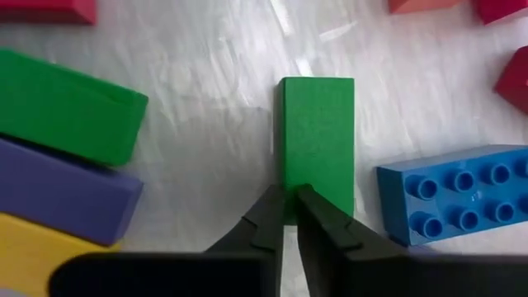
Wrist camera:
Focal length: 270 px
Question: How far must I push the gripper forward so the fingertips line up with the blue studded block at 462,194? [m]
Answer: 0.005m forward.

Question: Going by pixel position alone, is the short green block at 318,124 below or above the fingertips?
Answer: The short green block at 318,124 appears above the fingertips in the image.

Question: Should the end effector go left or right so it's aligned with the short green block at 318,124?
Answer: I'd say right.

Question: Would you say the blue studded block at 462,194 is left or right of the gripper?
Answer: I'd say right.

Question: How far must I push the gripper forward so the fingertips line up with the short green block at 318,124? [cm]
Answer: 0.8cm along the approach axis.

